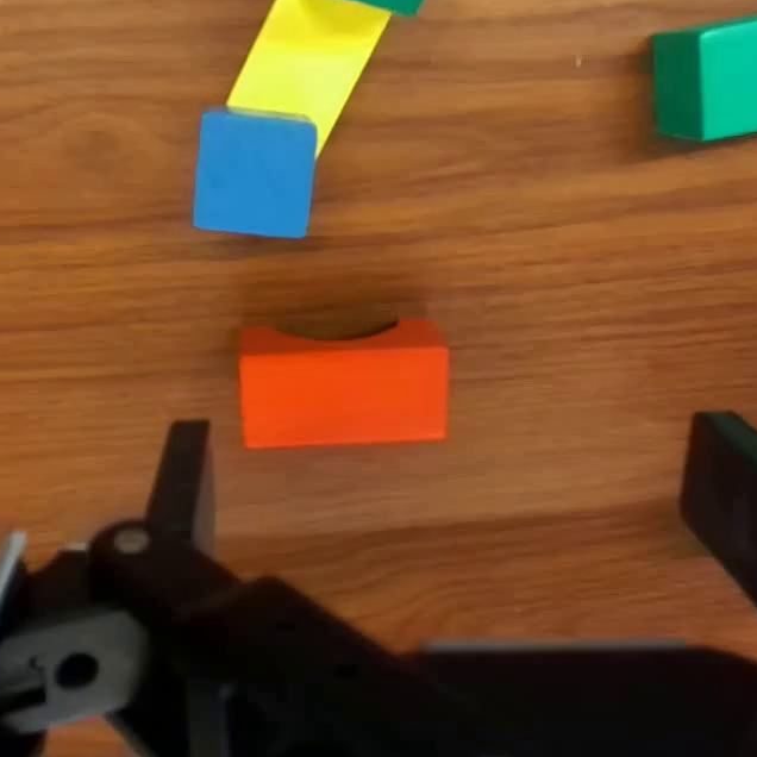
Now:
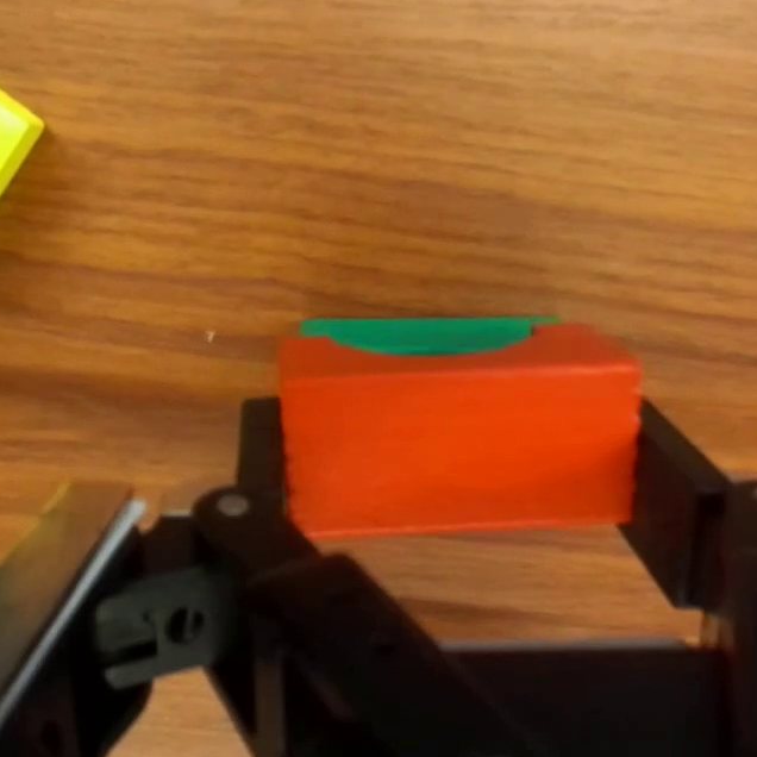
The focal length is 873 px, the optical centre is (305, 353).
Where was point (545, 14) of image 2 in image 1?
out of view
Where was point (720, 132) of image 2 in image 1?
out of view
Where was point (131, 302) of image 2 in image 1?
[516, 43]
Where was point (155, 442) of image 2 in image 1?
[541, 160]
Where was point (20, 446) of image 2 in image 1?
[433, 183]
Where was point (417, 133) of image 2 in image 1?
out of view
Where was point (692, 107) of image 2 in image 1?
out of view
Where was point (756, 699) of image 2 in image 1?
on the gripper
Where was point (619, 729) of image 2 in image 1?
on the gripper
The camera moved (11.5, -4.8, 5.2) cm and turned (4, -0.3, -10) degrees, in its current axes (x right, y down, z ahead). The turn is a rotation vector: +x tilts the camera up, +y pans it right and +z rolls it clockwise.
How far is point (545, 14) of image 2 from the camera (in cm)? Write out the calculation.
Match in image 1: out of view, so can't triangulate
Estimated depth ≈ 18.6 cm
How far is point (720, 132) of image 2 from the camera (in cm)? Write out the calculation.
Match in image 1: out of view, so can't triangulate
Estimated depth ≈ 19.1 cm
